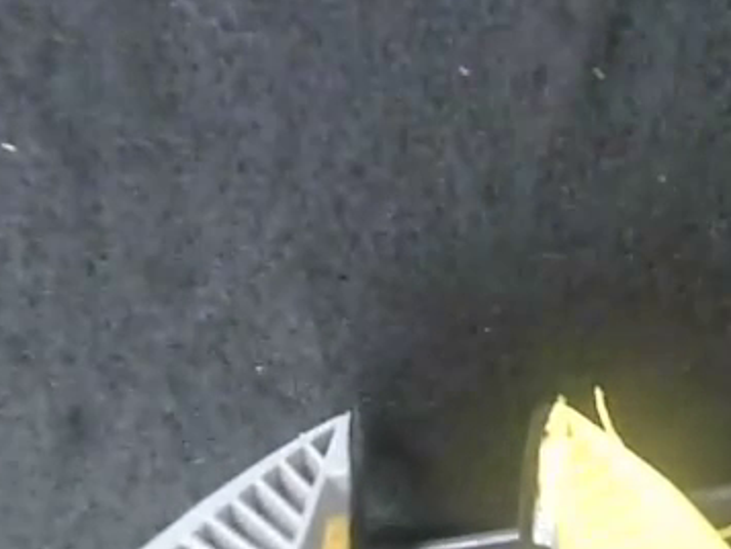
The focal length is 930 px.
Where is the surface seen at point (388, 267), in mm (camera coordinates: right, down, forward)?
(3, -1, 118)

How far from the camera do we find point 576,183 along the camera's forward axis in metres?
0.113

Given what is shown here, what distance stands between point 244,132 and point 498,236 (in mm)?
34

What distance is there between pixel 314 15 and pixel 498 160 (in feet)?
0.091

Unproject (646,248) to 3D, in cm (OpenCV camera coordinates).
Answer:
(3.5, -0.3, 11.3)

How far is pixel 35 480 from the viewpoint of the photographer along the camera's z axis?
0.131 metres

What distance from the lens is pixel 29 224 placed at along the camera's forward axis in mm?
124

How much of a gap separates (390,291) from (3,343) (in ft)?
0.170

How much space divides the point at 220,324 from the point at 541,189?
0.045 meters

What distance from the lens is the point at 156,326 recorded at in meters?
0.124

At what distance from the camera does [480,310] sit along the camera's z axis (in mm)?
117

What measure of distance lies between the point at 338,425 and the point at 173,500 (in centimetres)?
2.8

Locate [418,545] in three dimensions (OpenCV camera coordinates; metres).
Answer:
(0.007, 0.037, 0.125)

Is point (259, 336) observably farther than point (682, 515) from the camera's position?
Yes

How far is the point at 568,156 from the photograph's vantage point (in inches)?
4.42

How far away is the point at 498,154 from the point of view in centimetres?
11.3

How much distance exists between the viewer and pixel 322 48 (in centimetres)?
11.4

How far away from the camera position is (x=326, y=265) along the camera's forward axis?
0.391 feet

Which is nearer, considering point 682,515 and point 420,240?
point 682,515

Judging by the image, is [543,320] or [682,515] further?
[543,320]

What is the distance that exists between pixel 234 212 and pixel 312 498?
1.47 inches
